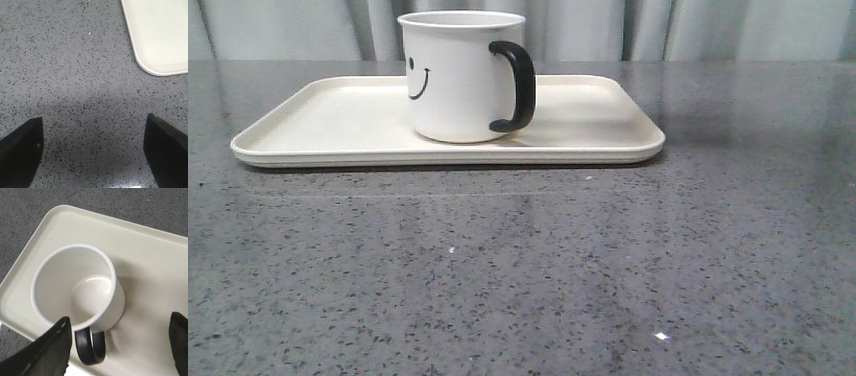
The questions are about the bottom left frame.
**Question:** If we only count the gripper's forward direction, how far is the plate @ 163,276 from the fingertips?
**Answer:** Depth-wise, along the approach, the plate @ 163,276 lies in front of the fingers by 163 millimeters.

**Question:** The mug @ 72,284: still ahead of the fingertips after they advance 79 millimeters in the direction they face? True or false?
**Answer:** True.

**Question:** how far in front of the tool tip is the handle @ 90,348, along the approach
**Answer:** Looking down the gripper's axis, the fingertips are behind the handle @ 90,348 by 56 millimeters.

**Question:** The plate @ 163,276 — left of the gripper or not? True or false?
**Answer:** False.

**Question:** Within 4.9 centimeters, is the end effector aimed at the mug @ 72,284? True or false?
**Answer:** False.

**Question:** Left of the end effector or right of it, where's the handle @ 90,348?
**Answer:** With the gripper as reference, the handle @ 90,348 sits to the left.

